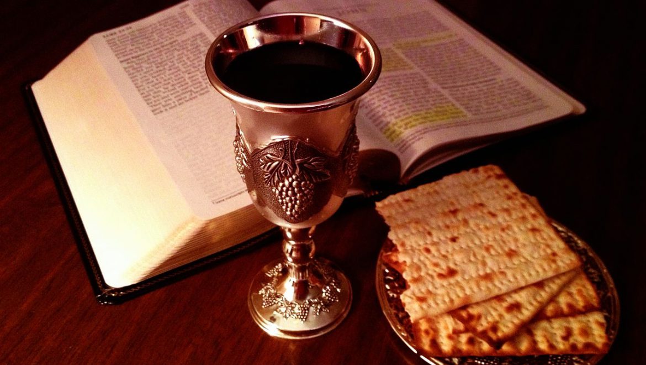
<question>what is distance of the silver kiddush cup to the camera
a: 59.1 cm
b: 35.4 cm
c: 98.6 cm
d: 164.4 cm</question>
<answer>b</answer>
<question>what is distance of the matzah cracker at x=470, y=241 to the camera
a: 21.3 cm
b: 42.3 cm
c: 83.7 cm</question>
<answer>b</answer>
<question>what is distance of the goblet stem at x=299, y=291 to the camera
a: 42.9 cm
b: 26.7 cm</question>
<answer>a</answer>
